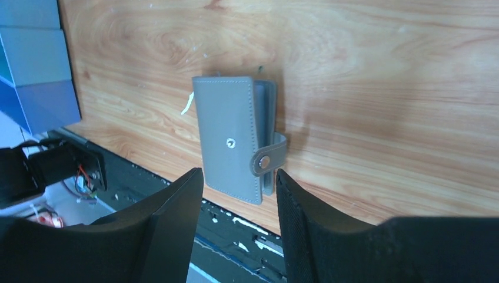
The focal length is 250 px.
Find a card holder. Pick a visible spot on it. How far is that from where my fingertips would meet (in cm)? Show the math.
Where the fingertips would meet: at (237, 173), depth ~ 14.9 cm
Card holder: at (243, 144), depth ~ 20.1 cm
Ahead = object depth - fingertip depth = 20.1 - 14.9 = 5.2 cm
Right of the fingertips ~ 0.3 cm
Down from the fingertips ~ -1.6 cm
Distance = sqrt(ahead**2 + right**2 + down**2) = sqrt(5.2**2 + 0.3**2 + (-1.6)**2) = 5.4 cm
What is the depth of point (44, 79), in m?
0.358
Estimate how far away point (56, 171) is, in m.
0.430
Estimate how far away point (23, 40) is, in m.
0.325
